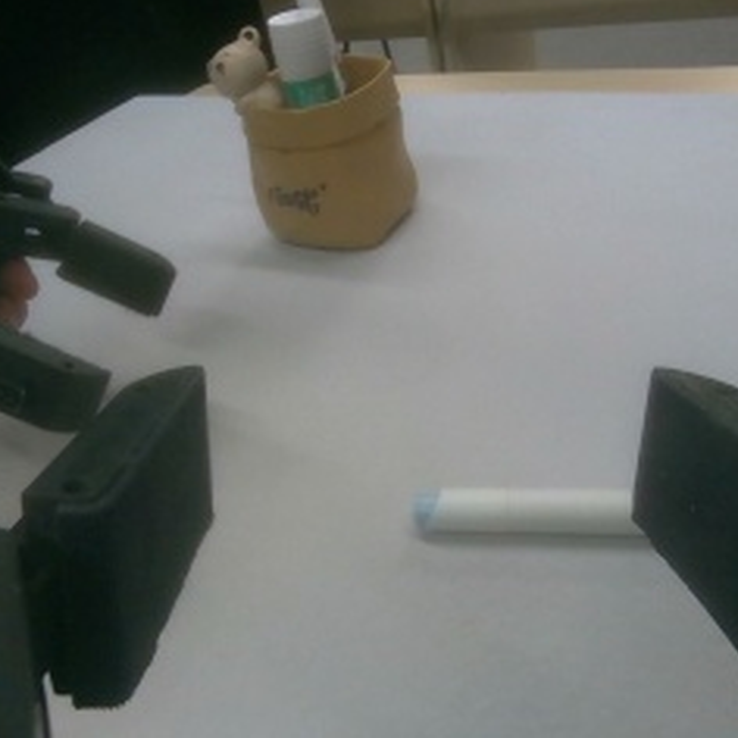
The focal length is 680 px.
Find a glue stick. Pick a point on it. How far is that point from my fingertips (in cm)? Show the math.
Where the fingertips would meet: at (415, 402), depth ≈ 11.2 cm
Glue stick: at (304, 42), depth ≈ 30.7 cm
Forward = object depth − fingertip depth = 30.7 − 11.2 = 19.5 cm
Right of the fingertips ≈ -3.5 cm
Down from the fingertips ≈ -15.2 cm
Straight-line distance = √(forward² + right² + down²) = √(19.5² + (-3.5)² + (-15.2)²) = 25.0 cm
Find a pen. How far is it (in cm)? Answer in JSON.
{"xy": [530, 511], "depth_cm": 19.4}
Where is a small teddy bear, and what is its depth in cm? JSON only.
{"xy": [239, 67], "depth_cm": 31.1}
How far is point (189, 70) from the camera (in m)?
1.505
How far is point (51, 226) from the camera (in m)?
0.248
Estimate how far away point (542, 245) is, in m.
0.319
